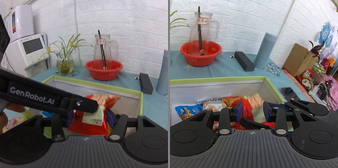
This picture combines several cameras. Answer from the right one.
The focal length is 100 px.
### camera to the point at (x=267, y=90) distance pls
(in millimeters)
268

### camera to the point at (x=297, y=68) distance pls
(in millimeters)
724

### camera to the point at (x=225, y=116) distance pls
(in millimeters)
81

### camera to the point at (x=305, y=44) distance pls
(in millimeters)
761

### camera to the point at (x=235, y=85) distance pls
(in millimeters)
245

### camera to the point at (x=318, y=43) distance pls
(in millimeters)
844

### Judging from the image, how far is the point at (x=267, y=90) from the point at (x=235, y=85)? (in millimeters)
91

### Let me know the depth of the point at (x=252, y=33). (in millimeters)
504

